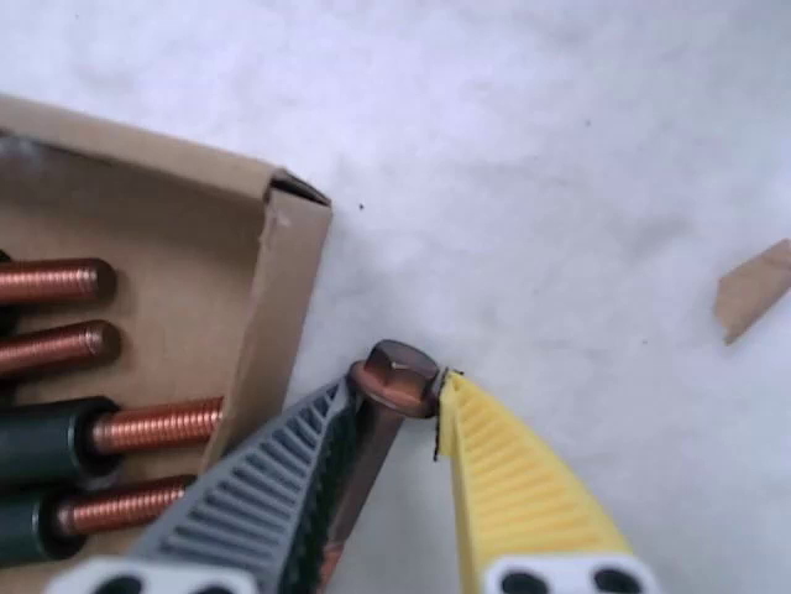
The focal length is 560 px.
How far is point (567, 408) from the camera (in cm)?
14.2
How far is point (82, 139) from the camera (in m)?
0.109
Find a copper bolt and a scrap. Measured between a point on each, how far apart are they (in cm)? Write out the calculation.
Copper bolt: pixel (393, 379), depth ≈ 11.9 cm
Scrap: pixel (755, 291), depth ≈ 12.9 cm
Difference across the image ≈ 8.5 cm
Depth difference = 12.9 - 11.9 = 1.0 cm
Distance = √(difference across the image² + depth difference²) = √(8.5² + 1.0²) = 8.6 cm
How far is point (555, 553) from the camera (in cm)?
7.6
